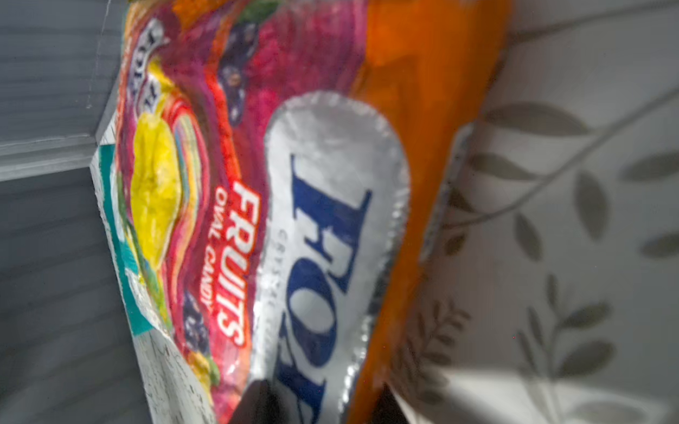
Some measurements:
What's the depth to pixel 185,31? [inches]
Roughly 3.7 inches
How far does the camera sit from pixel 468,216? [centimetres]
Roughly 7.1 centimetres
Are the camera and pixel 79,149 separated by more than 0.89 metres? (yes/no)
No
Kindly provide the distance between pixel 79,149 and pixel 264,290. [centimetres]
Roughly 70.9 centimetres
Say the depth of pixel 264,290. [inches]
Roughly 3.1 inches
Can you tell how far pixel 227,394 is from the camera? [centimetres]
Roughly 10.3 centimetres
